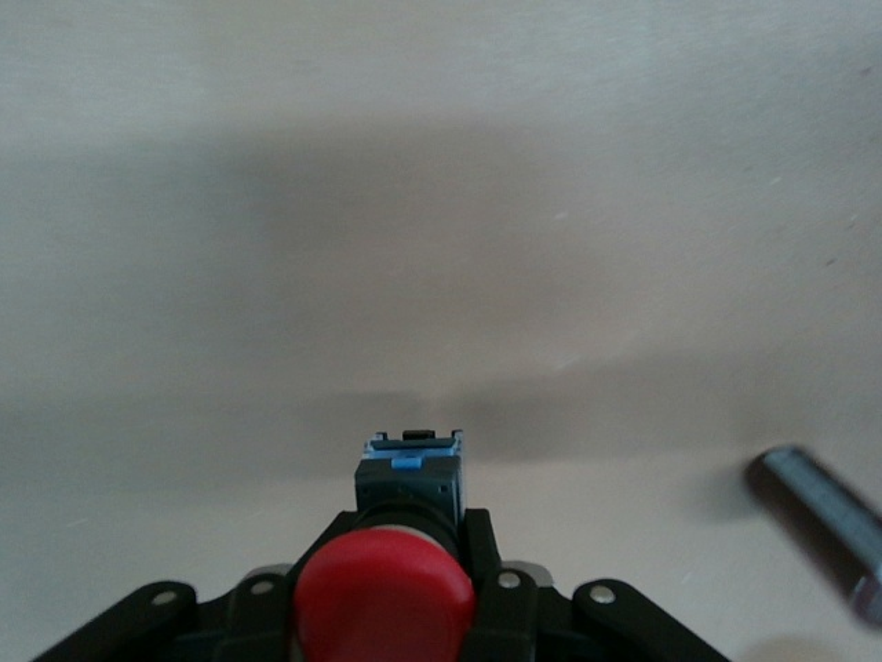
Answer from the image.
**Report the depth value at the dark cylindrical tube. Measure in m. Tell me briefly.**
Around 0.173m.

